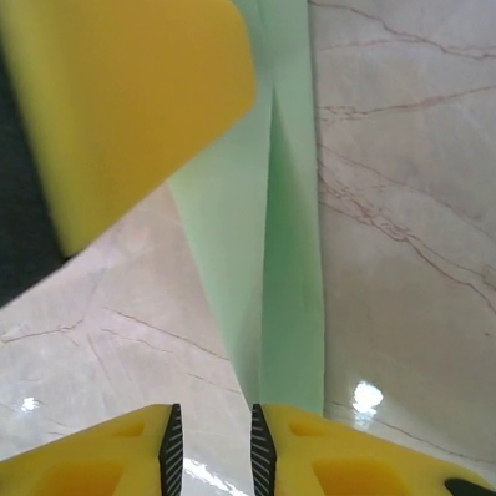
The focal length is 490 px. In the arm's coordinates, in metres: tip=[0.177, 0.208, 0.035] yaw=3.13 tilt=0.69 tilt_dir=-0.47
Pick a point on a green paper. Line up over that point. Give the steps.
Green paper: at (271, 254)
Spot straight below the gripper: (281, 379)
Error right in the picture ~ -0.003 m
Error up in the picture ~ 0.029 m
Picture right, in the arm's axes = (cos(yaw), sin(yaw)) = (cos(3.13), sin(3.13)) = (-1.000, 0.012)
Picture up, in the arm's axes = (-sin(yaw), cos(yaw)) = (-0.012, -1.000)
Move = error right * picture right + error up * picture up = -0.003 * (-1.000, 0.012) + 0.029 * (-0.012, -1.000) = (0.003, -0.029) m
Goal = tip + move = (0.177, 0.208) + (0.003, -0.029) = (0.180, 0.179) m
Length of the move = sqrt(0.003**2 + (-0.029)**2) = 0.029 m
Lined up before moving (within 0.02 m)? 0.029 >= 0.02, so no
